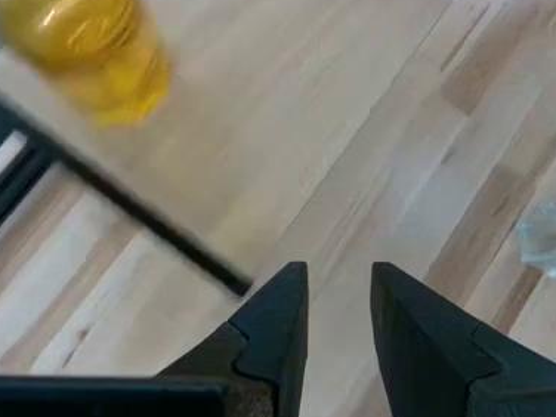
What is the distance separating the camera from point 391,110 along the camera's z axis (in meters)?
0.438

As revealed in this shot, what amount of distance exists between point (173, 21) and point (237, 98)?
0.203ft

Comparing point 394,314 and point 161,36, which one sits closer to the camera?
point 394,314

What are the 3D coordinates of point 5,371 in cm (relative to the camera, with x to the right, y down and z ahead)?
(-22.0, 13.2, 39.7)

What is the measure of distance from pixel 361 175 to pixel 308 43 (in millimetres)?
166

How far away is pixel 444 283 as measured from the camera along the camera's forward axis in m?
0.414

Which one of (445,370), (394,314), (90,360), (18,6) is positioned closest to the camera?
(445,370)

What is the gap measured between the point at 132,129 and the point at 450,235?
11.25 inches

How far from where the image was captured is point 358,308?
410 millimetres

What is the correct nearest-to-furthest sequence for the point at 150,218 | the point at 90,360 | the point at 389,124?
the point at 150,218
the point at 90,360
the point at 389,124

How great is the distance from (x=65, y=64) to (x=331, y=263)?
10.79 inches

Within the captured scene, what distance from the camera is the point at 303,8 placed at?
0.961 feet

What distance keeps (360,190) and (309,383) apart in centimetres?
17.1

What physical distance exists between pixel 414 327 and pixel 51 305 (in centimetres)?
39.5

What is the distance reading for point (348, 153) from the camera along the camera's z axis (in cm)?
43.1

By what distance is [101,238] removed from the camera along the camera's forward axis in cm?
41.4

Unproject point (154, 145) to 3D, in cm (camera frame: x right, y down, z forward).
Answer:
(-7.0, -3.6, 27.7)

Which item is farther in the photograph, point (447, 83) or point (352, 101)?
point (447, 83)

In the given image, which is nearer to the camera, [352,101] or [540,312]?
[352,101]

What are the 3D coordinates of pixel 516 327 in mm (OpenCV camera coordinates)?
(210, 104, 409)

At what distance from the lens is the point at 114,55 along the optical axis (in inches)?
8.46

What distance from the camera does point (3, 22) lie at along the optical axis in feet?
0.612

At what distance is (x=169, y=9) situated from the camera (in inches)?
11.43
